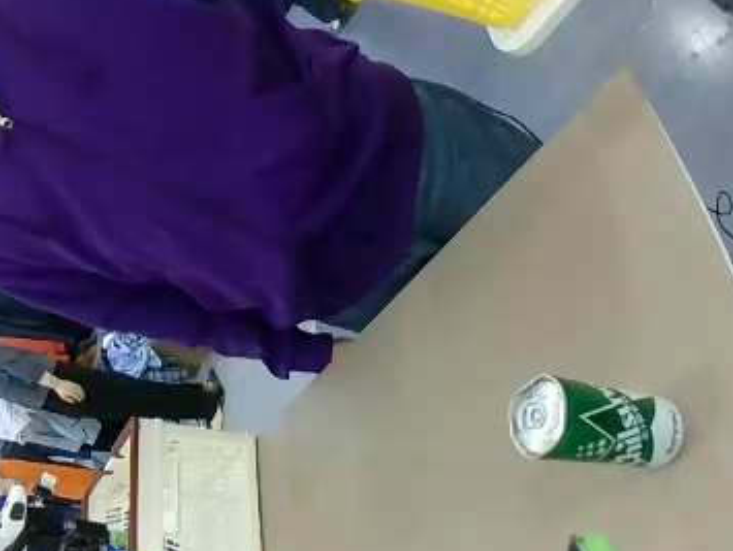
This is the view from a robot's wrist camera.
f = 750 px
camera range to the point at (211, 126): 73 cm.
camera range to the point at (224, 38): 70 cm.
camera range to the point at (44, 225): 71 cm.
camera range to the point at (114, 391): 325 cm.
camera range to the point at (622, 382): 57 cm.
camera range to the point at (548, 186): 70 cm.
